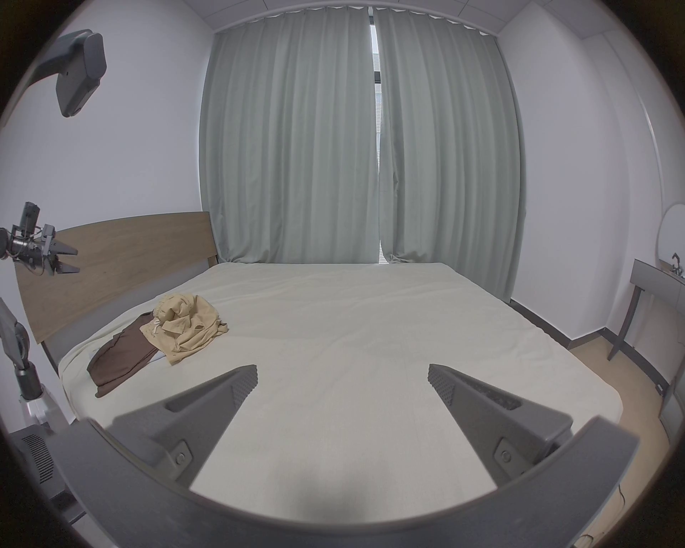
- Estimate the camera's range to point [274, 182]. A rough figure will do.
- 132 centimetres
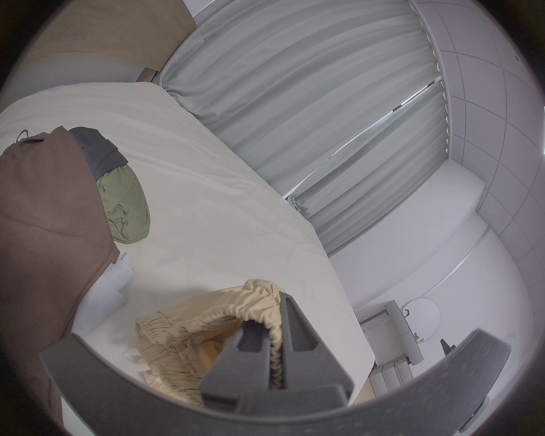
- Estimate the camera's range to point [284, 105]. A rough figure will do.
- 90 centimetres
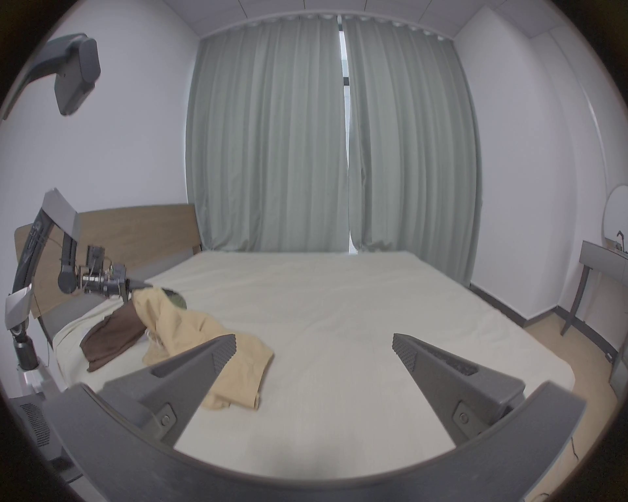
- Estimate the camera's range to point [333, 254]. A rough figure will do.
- 140 centimetres
